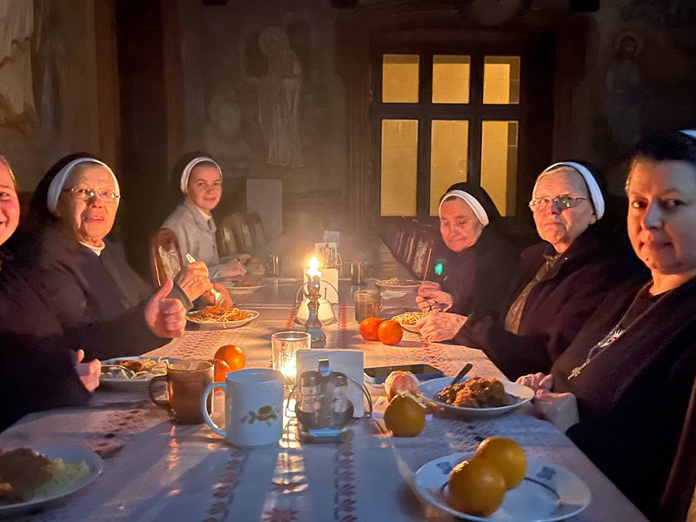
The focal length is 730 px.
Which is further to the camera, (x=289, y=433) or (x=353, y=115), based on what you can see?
(x=353, y=115)

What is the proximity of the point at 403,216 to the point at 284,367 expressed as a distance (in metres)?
6.09

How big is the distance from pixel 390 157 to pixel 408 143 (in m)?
0.25

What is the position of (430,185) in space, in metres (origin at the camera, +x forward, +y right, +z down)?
(7.94, 0.89, -0.82)

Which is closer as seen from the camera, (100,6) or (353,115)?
(100,6)

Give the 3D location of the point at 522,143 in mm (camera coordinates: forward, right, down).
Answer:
(7853, 1875, -1267)

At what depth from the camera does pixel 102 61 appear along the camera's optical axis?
609 centimetres

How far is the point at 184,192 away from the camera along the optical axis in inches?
192

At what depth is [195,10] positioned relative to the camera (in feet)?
23.4

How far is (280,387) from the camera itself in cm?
146

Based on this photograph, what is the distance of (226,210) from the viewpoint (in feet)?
24.0

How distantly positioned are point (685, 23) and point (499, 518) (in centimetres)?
746

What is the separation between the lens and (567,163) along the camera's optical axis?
2.88m

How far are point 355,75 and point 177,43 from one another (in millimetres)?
1737

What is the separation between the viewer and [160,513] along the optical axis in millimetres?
1159

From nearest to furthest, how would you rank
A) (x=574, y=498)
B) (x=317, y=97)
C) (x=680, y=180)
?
(x=574, y=498)
(x=680, y=180)
(x=317, y=97)

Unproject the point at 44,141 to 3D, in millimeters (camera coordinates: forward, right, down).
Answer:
(4666, -1935, -764)

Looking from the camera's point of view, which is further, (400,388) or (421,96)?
(421,96)

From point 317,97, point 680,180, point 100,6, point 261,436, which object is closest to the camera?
point 261,436

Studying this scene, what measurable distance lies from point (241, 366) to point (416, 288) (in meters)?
2.02

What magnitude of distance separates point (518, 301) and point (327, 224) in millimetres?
4352

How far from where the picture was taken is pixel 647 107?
7352mm

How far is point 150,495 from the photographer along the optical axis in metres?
1.23
